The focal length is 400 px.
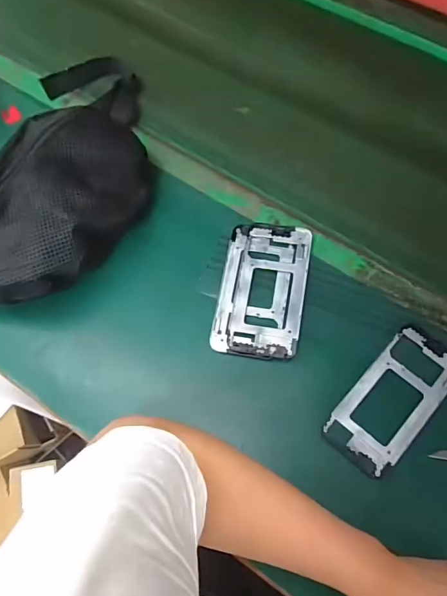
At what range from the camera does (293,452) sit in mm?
381

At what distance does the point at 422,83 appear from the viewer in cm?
58.8

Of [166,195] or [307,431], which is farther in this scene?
[166,195]

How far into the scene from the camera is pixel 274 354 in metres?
0.415

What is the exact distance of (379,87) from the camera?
0.627 metres

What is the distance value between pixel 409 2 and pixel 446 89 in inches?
8.32

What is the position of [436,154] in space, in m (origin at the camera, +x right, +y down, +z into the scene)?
(0.297, -0.196, 0.568)

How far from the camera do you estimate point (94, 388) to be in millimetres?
423

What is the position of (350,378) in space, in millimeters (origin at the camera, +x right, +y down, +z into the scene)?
(134, 87, 406)

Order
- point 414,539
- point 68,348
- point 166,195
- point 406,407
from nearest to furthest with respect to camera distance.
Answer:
1. point 414,539
2. point 406,407
3. point 68,348
4. point 166,195

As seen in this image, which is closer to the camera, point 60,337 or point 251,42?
point 60,337

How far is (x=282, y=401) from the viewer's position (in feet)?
1.326

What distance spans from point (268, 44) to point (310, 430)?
606 millimetres

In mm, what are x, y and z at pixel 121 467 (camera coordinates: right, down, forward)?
(-54, 92, 205)

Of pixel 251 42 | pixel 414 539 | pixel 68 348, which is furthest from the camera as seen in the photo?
pixel 251 42

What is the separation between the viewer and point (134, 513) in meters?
0.177

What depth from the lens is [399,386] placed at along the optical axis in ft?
1.294

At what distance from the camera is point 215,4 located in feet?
2.248

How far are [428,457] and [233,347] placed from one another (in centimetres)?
22.4

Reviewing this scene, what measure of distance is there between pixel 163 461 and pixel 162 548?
1.90 inches

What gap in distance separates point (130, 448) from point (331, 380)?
247mm

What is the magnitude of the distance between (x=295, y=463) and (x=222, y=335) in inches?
5.99

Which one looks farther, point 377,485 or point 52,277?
point 52,277
